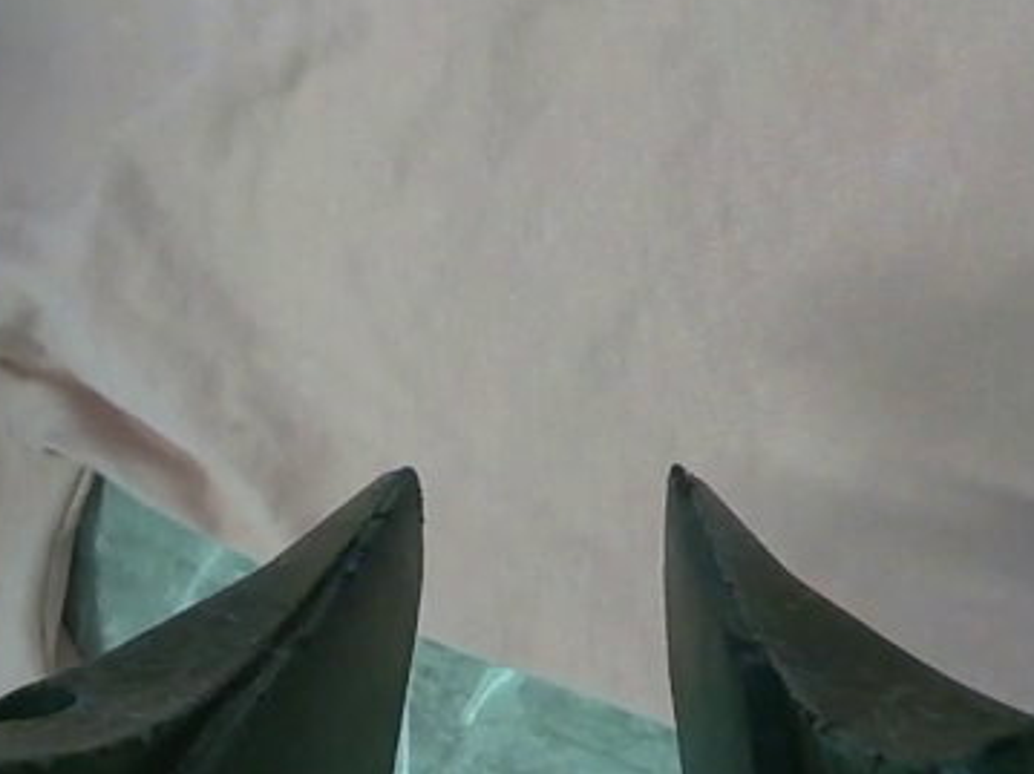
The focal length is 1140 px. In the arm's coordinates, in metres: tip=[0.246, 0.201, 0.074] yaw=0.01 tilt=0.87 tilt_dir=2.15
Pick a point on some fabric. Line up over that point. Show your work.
Fabric: pixel (905, 107)
Going straight down, the gripper lands at: (749, 412)
Error right in the picture ≈ 0.026 m
Error up in the picture ≈ 0.053 m
Picture right, in the arm's axes = (cos(yaw), sin(yaw)) = (cos(0.01), sin(0.01)) = (1.000, 0.010)
Picture up, in the arm's axes = (-sin(yaw), cos(yaw)) = (-0.010, 1.000)
Move = error right × picture right + error up × picture up = 0.026 × (1.000, 0.010) + 0.053 × (-0.010, 1.000) = (0.025, 0.053) m
New position = tip + move = (0.246, 0.201) + (0.025, 0.053) = (0.271, 0.254) m
Length of the move = √(0.025² + 0.053²) = 0.059 m
Lined up before moving (within 0.02 m)? 0.059 ≥ 0.02, so no
